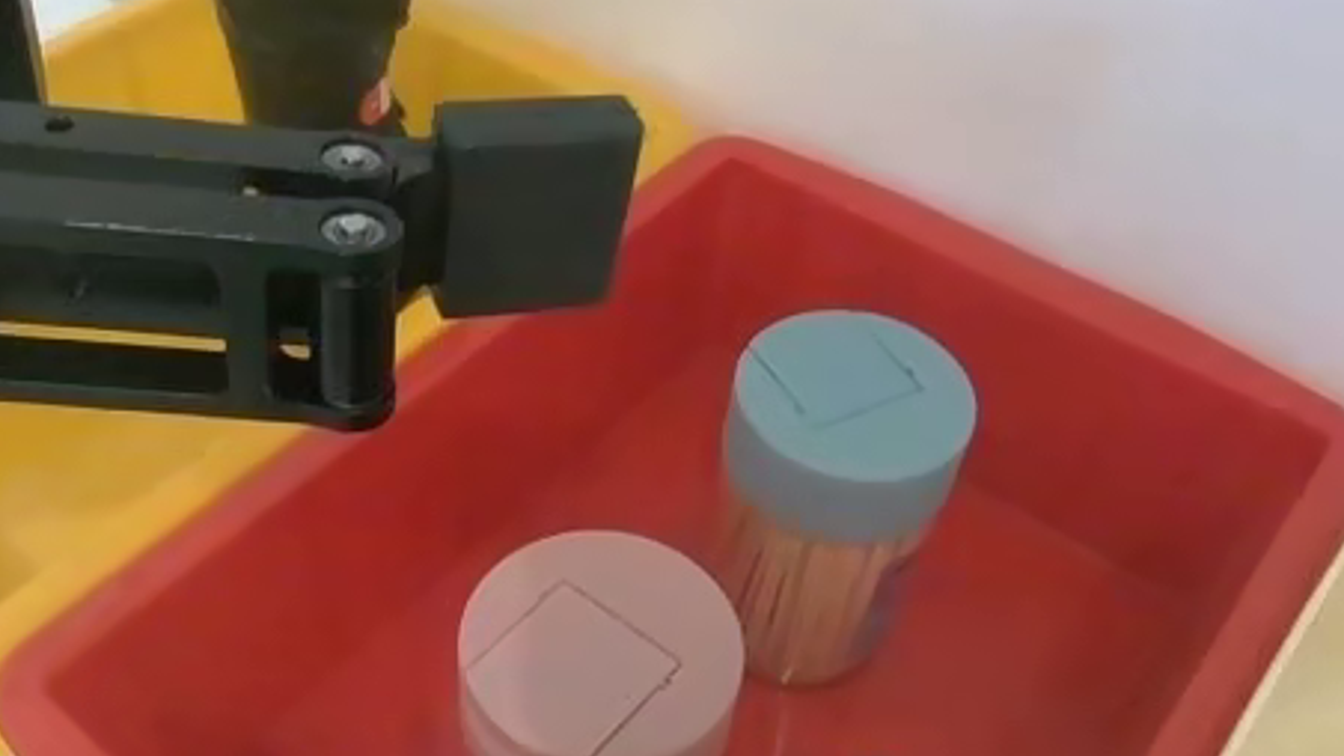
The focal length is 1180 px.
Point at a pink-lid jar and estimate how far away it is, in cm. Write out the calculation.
Location: (602, 644)
Edges: (462, 730), (727, 730)
Apparent size = 727 - 462 = 265 px
Actual size: about 4.5 cm
Depth = focal length * actual size / apparent size = 1180 * 4.5 / 265 = 20.0 cm
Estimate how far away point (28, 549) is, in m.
0.318
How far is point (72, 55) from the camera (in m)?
0.348
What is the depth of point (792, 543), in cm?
24.8
